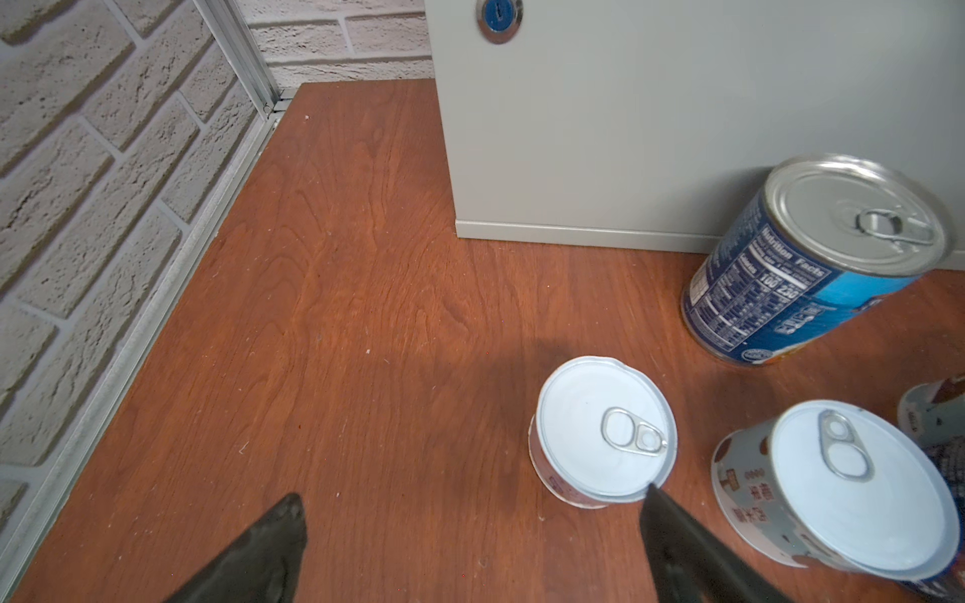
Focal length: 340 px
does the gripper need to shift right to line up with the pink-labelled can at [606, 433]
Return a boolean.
True
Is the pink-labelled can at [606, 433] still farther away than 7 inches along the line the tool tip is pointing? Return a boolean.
False
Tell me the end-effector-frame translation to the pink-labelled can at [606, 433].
Right: 3.0 inches, down: 2.0 inches, forward: 3.1 inches
